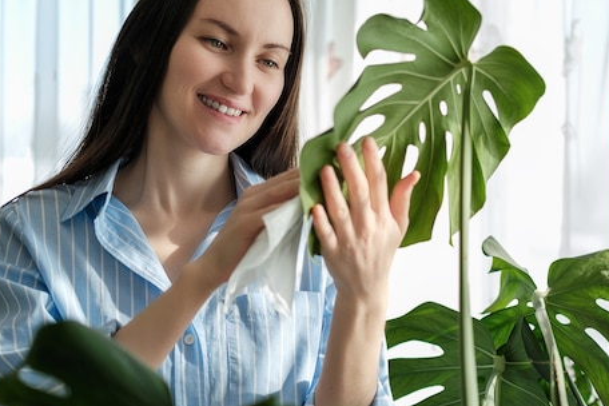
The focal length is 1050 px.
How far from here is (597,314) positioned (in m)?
1.09

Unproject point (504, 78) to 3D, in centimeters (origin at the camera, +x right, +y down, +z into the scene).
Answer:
(18, -11, 96)

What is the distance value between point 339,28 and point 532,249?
70 cm

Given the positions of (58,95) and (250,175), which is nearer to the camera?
(250,175)

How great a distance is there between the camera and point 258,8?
1.12m

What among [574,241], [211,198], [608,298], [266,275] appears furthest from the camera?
[574,241]

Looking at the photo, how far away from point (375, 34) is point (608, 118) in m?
1.63

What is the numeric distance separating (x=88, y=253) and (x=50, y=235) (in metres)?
0.05

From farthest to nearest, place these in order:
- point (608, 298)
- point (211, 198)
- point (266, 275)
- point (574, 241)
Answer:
point (574, 241) > point (211, 198) > point (608, 298) > point (266, 275)

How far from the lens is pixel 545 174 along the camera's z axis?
2.43 meters

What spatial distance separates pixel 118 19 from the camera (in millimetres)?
2675

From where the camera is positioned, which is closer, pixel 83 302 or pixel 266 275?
pixel 266 275

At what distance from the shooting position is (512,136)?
243 centimetres

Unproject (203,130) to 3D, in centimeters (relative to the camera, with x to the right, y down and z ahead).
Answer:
(-11, -8, 110)

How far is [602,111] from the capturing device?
2.37 meters

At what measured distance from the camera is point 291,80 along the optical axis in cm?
127

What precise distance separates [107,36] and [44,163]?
1.18 ft

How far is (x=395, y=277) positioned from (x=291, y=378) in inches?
49.7

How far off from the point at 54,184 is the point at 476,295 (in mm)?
1382

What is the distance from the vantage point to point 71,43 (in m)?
2.70

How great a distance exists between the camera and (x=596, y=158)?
2.40 m

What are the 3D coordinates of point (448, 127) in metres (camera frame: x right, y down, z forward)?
(0.13, -0.07, 0.97)

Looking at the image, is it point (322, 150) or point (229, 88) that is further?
point (229, 88)
